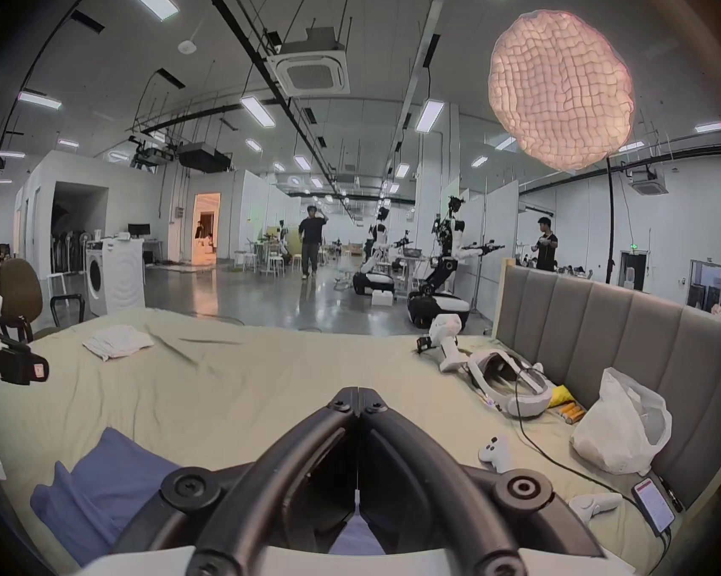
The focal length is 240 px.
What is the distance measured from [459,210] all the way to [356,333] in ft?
5.94

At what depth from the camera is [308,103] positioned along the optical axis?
16.939 ft

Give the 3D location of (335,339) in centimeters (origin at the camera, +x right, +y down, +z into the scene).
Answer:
(-10.1, 20.9, 95.2)

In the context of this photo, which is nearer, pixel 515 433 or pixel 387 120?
pixel 515 433

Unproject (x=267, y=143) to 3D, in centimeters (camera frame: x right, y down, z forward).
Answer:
(-290.2, -449.1, 625.8)

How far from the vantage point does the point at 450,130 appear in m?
5.24

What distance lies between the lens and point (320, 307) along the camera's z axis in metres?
3.24

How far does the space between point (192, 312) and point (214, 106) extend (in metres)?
4.77

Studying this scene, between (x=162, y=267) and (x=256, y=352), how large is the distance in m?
6.85

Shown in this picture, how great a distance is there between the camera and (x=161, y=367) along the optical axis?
20.97 inches

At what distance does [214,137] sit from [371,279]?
20.702 ft

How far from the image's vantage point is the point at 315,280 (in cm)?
519.9

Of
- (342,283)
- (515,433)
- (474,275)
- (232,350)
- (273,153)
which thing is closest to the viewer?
(515,433)

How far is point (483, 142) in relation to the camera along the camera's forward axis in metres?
5.61

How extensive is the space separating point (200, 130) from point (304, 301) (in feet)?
20.71

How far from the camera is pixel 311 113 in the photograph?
559.7 centimetres

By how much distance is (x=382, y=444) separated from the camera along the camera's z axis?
7.2 centimetres

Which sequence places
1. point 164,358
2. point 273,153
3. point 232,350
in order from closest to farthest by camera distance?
point 164,358 → point 232,350 → point 273,153

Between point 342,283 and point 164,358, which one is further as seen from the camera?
point 342,283

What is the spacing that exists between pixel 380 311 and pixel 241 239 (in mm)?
5175

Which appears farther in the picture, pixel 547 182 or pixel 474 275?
pixel 547 182

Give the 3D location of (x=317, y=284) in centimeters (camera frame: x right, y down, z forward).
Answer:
(-85.7, -6.2, 469.7)

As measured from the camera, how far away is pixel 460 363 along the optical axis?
2.332ft
